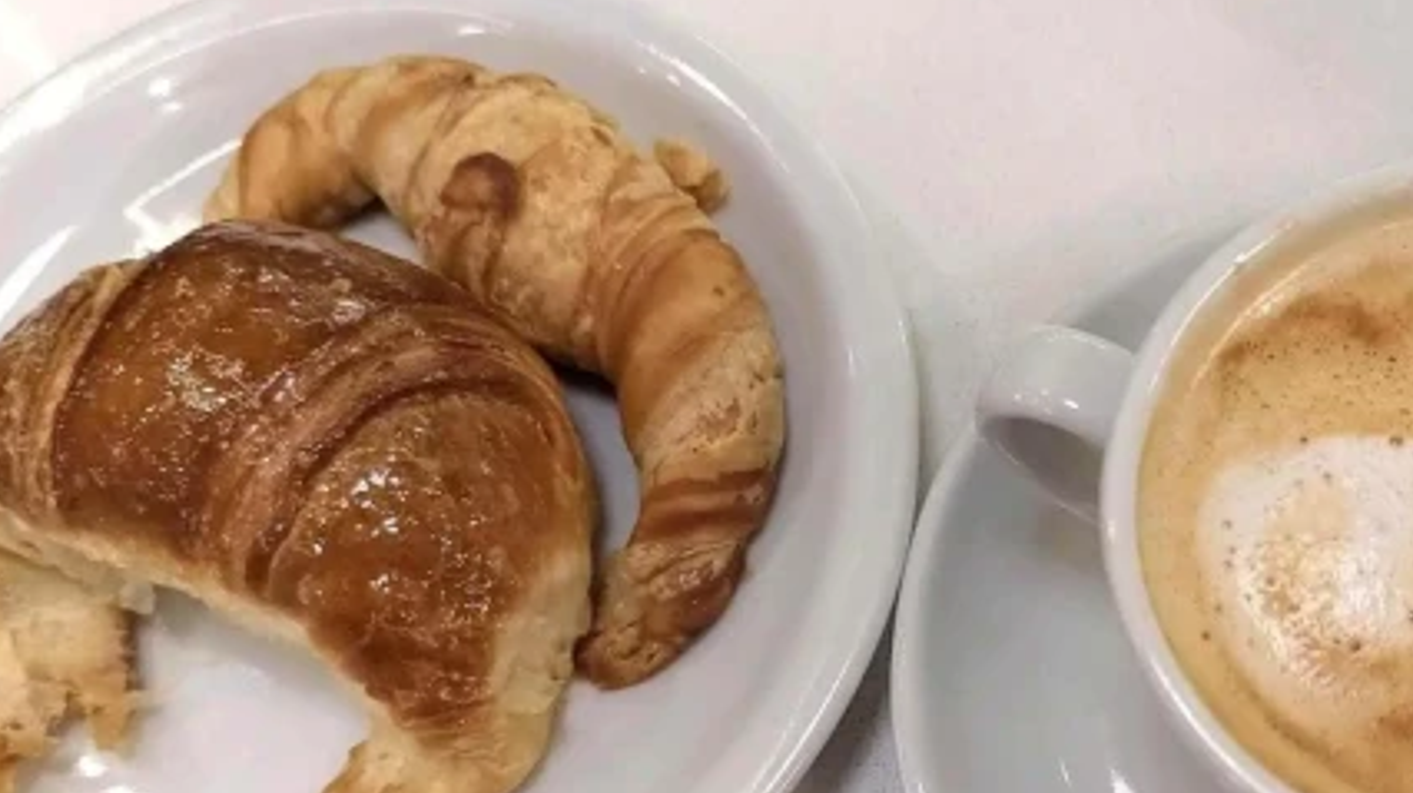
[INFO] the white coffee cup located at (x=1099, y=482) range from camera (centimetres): 34.2
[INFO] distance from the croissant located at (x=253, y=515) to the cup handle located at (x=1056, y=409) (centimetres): 13.1
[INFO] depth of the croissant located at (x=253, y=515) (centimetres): 38.3
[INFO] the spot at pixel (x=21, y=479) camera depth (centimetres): 39.0
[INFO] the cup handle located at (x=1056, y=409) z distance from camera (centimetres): 33.3
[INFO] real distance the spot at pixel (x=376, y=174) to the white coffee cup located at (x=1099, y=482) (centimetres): 15.0
